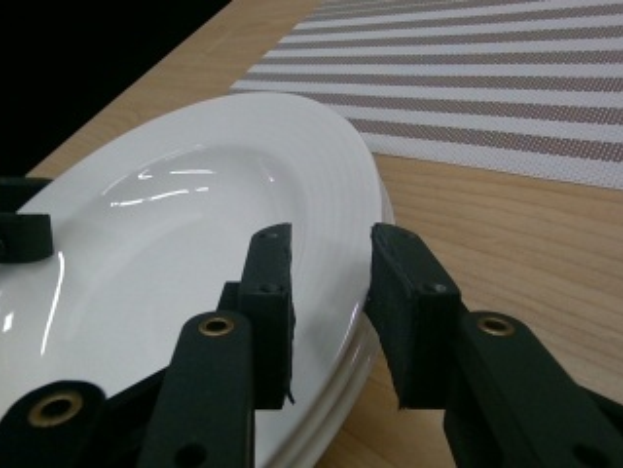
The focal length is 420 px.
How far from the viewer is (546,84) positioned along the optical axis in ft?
0.718

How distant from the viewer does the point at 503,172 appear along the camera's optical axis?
0.632 ft

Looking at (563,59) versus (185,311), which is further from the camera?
(563,59)

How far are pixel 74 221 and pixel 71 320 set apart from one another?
0.052 metres

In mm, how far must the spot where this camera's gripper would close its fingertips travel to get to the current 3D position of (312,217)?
29

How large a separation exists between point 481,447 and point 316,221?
0.085 m

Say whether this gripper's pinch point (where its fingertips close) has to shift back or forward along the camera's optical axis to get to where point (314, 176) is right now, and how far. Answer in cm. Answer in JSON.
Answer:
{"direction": "forward", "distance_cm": 4.5}

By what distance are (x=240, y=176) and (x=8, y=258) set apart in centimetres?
11.6

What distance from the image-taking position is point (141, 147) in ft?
0.748

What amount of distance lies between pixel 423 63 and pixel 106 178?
205 millimetres

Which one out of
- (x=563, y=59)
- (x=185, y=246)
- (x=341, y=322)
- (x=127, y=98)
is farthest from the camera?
(x=127, y=98)

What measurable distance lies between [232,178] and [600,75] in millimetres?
185

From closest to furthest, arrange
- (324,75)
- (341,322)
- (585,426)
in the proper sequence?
(585,426) → (341,322) → (324,75)

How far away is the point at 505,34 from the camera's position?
0.856 ft

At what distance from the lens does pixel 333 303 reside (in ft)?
0.330

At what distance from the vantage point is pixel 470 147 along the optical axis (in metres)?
0.210

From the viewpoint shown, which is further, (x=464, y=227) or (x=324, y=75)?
(x=324, y=75)

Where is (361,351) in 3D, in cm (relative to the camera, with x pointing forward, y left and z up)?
(9.8, -1.1, -2.7)

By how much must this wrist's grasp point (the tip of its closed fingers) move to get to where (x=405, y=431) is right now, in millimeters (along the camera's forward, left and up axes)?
(25, -26, -58)

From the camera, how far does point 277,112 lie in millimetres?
193

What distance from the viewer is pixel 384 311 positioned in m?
0.086

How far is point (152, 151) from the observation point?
22.5 centimetres

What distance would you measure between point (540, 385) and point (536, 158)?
0.159m

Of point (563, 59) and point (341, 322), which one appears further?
point (563, 59)

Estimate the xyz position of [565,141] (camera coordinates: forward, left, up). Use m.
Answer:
(0.190, -0.112, 0.041)

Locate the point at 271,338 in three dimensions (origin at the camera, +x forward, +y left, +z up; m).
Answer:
(0.072, 0.007, -0.018)

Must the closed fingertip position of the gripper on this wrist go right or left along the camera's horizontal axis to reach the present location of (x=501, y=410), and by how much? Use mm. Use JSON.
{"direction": "right", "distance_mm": 19}
